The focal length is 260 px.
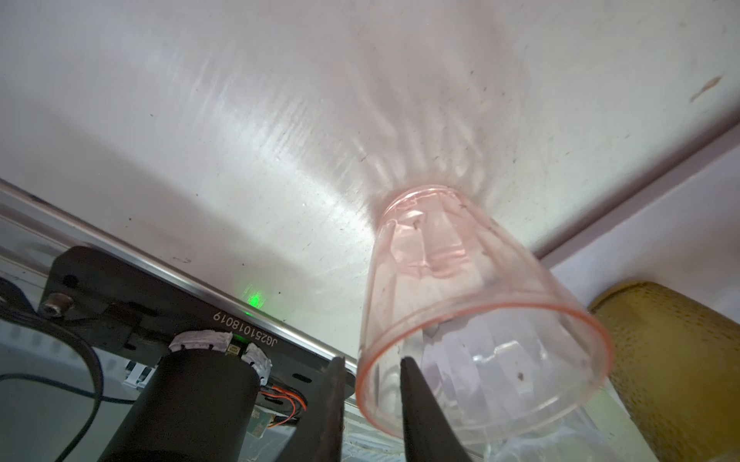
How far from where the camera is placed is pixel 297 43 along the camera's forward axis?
0.096 m

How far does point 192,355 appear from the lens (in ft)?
0.484

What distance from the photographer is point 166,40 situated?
0.310ft

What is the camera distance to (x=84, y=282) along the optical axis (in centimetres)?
13.3

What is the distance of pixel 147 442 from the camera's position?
0.116m

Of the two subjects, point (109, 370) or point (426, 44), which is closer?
point (426, 44)

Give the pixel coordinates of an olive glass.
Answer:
(673, 368)

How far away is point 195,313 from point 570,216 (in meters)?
0.220

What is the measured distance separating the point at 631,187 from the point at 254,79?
0.183 m

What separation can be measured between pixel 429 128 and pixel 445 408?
10.9 centimetres

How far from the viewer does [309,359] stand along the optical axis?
0.192 m

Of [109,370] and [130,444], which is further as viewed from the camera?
[109,370]

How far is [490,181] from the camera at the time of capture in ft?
0.417

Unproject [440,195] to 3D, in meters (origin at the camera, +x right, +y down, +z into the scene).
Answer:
(0.033, -0.015, 0.126)

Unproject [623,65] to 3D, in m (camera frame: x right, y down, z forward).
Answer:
(0.100, -0.060, 0.103)

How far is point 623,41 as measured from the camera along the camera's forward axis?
3.88 inches

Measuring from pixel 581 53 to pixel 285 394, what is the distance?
0.851ft
